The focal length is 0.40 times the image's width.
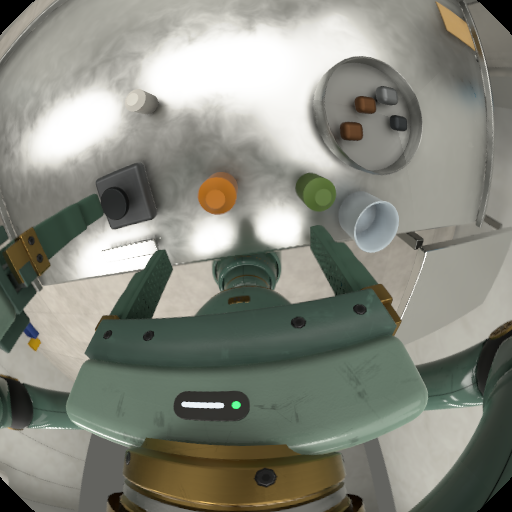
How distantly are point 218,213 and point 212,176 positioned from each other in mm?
68

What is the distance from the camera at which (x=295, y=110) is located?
32.1cm

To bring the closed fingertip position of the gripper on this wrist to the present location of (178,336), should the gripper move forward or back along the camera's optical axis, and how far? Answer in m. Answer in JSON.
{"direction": "back", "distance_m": 0.093}

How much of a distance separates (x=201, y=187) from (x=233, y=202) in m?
0.062

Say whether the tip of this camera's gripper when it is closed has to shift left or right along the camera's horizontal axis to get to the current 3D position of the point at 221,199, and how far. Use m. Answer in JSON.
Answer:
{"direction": "left", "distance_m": 0.042}

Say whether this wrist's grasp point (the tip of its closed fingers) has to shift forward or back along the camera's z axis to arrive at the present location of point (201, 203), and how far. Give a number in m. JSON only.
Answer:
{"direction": "forward", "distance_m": 0.188}

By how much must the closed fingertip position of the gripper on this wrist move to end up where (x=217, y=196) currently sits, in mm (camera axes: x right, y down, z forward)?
(-49, -91, 167)

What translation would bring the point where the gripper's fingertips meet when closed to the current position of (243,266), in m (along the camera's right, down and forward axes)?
(-0.034, 0.046, 0.628)

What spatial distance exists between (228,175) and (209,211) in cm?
8.3

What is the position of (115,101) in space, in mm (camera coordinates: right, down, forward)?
(-299, -329, 271)

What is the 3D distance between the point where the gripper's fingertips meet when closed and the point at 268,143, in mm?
298

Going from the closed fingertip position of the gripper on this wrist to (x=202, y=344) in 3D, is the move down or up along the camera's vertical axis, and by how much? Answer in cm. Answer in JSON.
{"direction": "down", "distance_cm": 3.2}

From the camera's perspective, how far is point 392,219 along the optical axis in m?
0.370

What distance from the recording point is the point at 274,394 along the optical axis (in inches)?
1.57

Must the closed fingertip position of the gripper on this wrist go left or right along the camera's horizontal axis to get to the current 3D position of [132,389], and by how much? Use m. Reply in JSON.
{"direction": "left", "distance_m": 0.021}

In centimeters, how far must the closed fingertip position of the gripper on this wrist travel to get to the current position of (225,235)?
31.0

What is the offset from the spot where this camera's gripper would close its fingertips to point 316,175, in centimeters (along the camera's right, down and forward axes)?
(13.0, -14.8, 20.5)

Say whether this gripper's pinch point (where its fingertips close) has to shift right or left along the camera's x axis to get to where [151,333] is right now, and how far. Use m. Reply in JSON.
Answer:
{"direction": "left", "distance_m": 0.022}

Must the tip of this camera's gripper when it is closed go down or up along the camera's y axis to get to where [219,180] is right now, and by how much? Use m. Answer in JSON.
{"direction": "up", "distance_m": 0.120}

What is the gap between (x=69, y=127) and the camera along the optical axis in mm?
272
